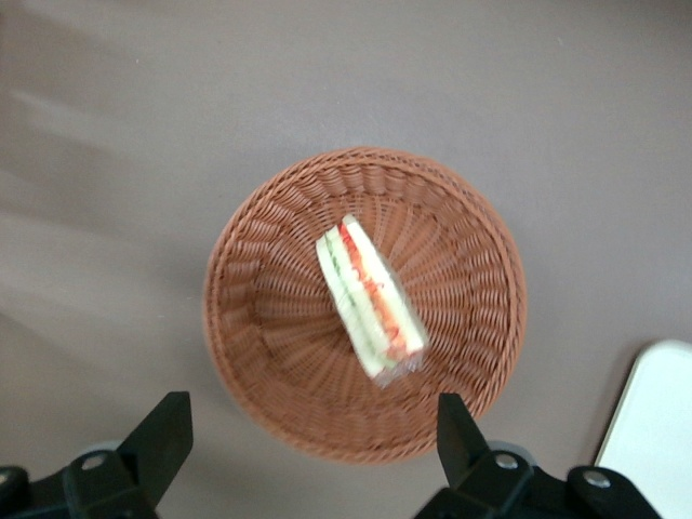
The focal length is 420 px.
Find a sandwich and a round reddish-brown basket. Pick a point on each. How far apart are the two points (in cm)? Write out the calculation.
Sandwich: pixel (370, 302), depth: about 33.3 cm
Round reddish-brown basket: pixel (261, 325), depth: about 42.4 cm
Gap in the image plane: about 11.0 cm
Depth gap = 42.4 - 33.3 = 9.1 cm
Distance = sqrt(gap in the image plane^2 + depth gap^2) = sqrt(11.0^2 + 9.1^2) = 14.3 cm
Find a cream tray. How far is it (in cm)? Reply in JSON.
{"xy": [660, 423], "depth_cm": 45.0}
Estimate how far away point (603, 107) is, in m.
0.415
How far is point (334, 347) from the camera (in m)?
0.426
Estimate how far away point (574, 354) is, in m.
0.443
